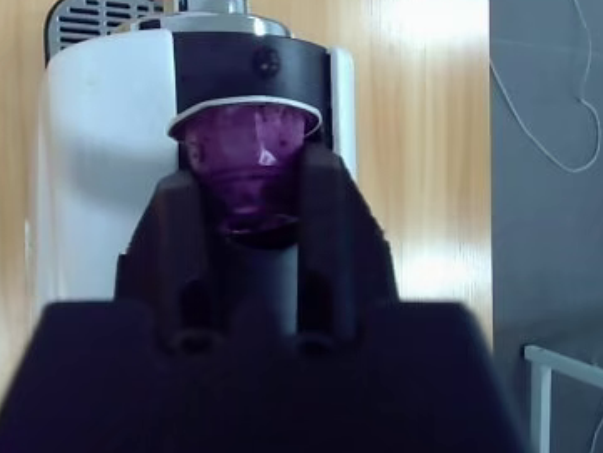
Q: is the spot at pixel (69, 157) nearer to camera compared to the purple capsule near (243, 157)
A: No
